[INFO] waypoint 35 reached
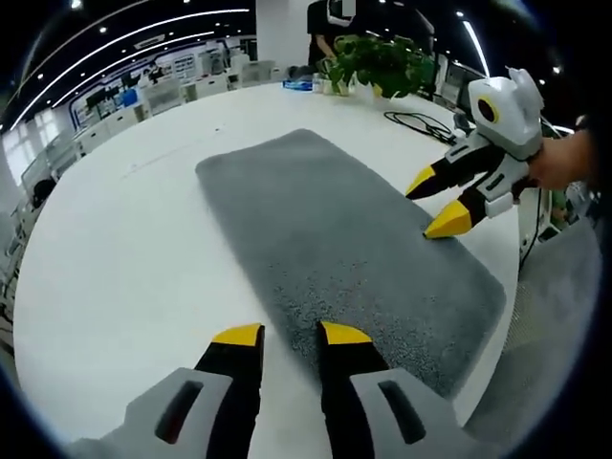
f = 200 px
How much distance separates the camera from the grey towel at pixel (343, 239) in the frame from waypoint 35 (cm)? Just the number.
15.9
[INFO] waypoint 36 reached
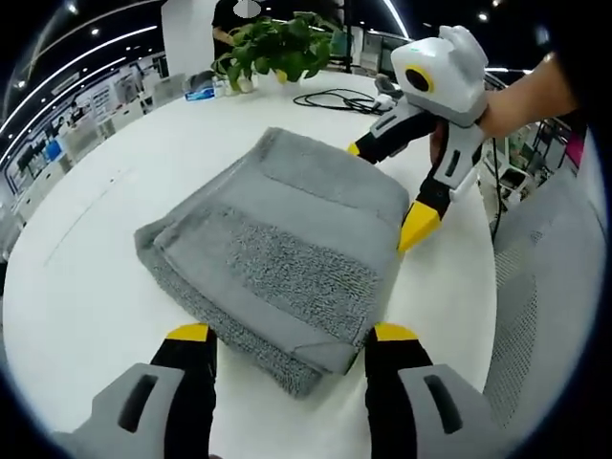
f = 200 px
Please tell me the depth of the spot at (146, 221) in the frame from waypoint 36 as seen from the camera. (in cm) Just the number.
19.1
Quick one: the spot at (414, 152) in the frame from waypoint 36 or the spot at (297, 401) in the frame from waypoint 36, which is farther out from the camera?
spot at (414, 152) in the frame from waypoint 36
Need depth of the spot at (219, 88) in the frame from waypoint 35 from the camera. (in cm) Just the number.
193.5
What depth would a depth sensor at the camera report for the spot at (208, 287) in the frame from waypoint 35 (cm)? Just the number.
15.5
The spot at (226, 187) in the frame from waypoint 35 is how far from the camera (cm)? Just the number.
22.6
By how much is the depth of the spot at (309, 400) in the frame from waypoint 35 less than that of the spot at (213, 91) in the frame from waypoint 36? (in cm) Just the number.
48.7
